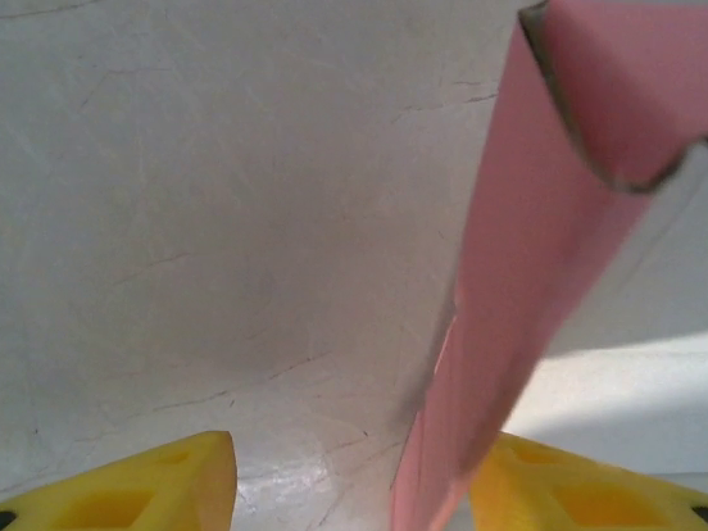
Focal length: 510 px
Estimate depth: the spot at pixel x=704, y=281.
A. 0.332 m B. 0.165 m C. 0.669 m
B. 0.165 m
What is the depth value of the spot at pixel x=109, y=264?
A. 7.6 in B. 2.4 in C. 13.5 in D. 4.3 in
D. 4.3 in
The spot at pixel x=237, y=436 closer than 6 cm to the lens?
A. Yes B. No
B. No
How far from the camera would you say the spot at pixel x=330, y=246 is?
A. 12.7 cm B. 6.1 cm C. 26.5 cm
A. 12.7 cm
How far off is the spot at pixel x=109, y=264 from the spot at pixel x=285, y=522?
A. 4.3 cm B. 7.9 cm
B. 7.9 cm
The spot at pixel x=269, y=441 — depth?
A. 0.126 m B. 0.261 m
A. 0.126 m
